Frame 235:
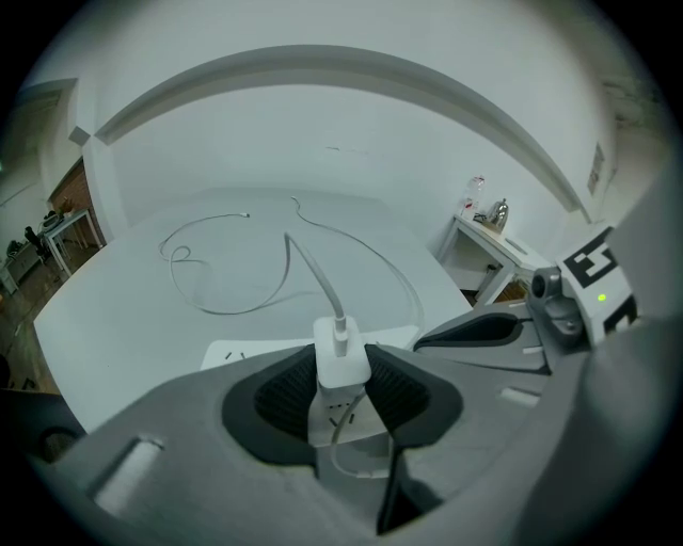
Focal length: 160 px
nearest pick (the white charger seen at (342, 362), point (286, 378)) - point (286, 378)
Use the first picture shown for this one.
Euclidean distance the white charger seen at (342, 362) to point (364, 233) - 37.7cm
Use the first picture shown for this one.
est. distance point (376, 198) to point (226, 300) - 87.5cm
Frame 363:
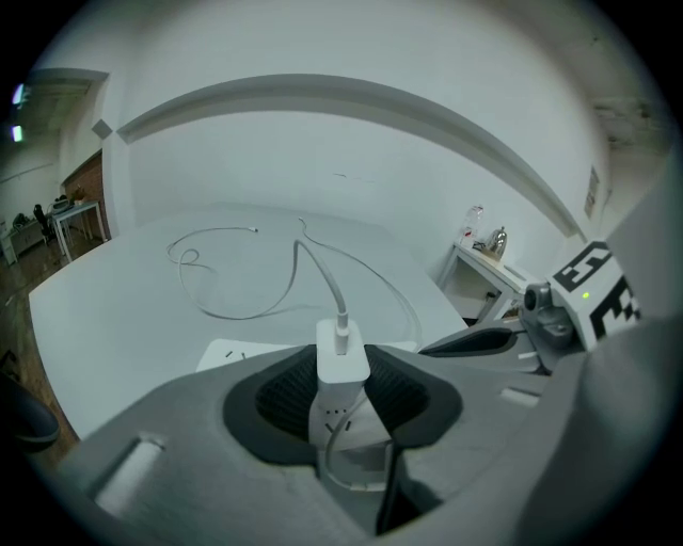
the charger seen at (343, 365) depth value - 8.8cm
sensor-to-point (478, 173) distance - 76.4cm
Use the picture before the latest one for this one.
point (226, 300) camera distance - 19.1cm
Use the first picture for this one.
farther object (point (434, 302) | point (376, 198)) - point (376, 198)
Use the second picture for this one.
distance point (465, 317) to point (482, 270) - 85.3cm
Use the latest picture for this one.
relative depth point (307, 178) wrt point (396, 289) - 54.8cm
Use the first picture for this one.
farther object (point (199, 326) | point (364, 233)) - point (364, 233)
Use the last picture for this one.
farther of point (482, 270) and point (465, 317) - point (465, 317)
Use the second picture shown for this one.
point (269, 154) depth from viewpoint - 79.4cm
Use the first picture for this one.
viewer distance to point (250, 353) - 11.7cm
